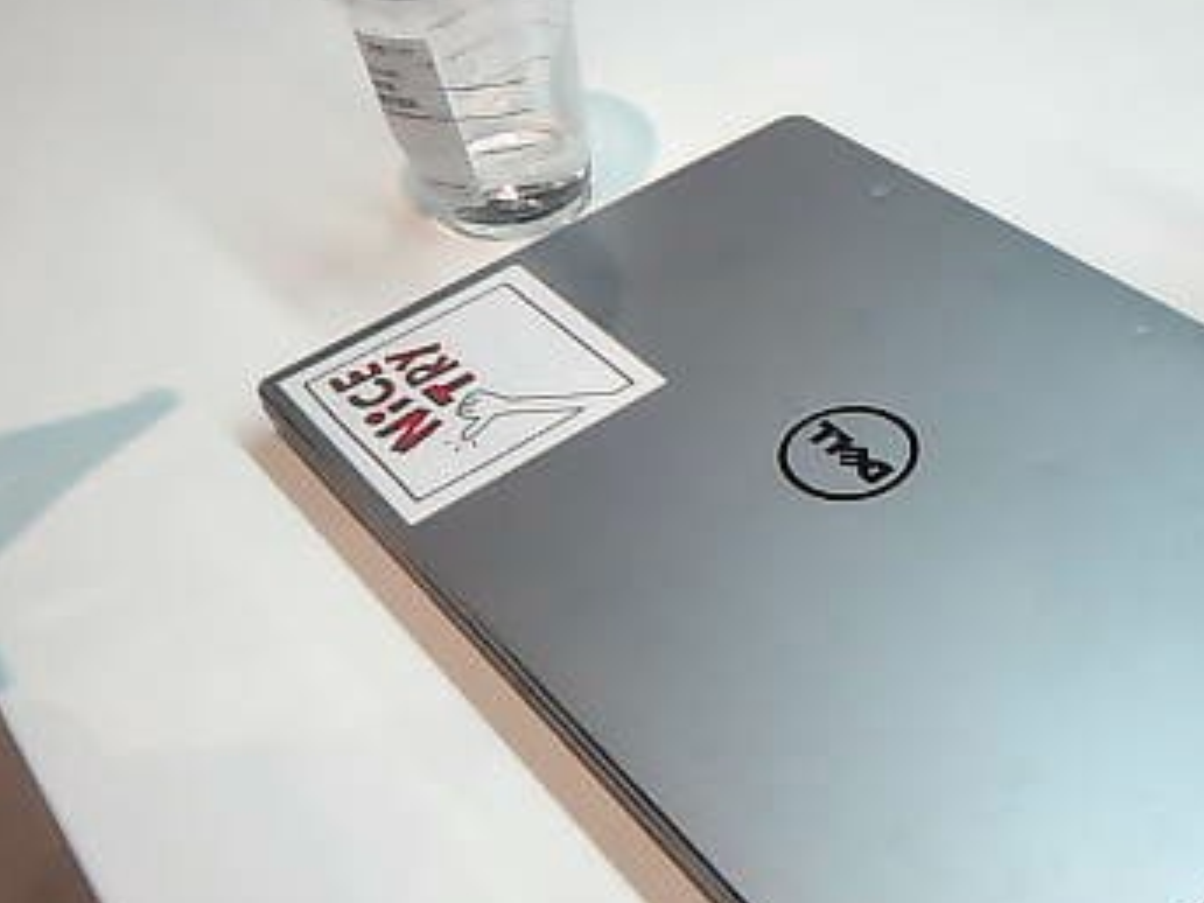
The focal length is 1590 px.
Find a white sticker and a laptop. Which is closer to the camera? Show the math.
White sticker: pixel (463, 390), depth ≈ 50.1 cm
Laptop: pixel (971, 600), depth ≈ 41.5 cm
Comparison: 41.5 < 50.1
Closer: laptop
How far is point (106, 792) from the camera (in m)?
0.418
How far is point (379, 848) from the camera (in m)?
0.395
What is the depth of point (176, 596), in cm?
47.0
